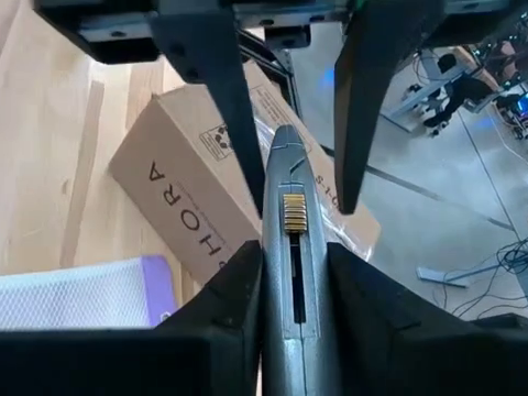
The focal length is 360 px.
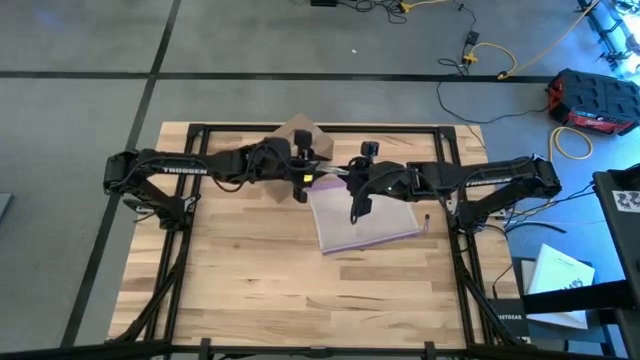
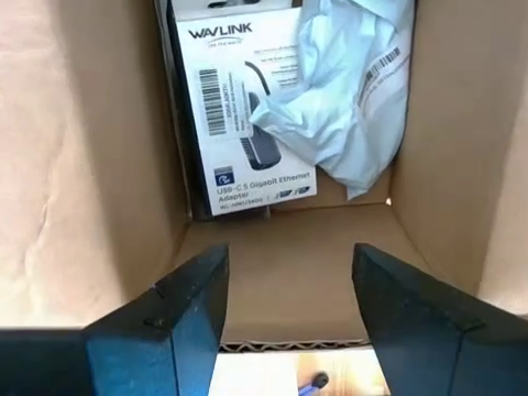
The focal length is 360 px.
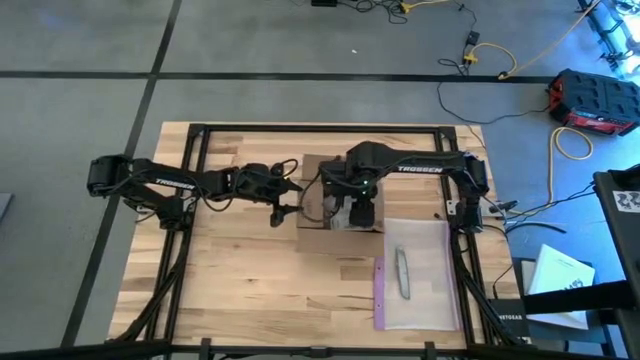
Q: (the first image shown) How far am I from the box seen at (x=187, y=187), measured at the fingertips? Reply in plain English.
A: Straight-line range from the fingertips to the box seen at (x=187, y=187): 23.5 cm.
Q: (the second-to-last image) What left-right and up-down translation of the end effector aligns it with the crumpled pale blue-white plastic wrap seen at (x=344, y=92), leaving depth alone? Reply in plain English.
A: The sideways and vertical offset from the gripper's axis to the crumpled pale blue-white plastic wrap seen at (x=344, y=92) is 4.6 cm to the right and 3.8 cm up.
